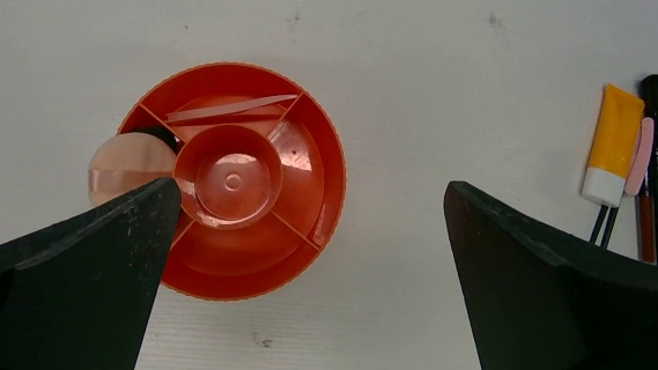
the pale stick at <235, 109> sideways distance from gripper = left by 6cm
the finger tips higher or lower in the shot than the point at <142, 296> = higher
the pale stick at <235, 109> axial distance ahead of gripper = 12cm
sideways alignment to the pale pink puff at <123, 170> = left by 11cm
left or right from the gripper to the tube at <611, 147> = right
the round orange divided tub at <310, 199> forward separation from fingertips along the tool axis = 8cm
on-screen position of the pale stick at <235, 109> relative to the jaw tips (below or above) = above
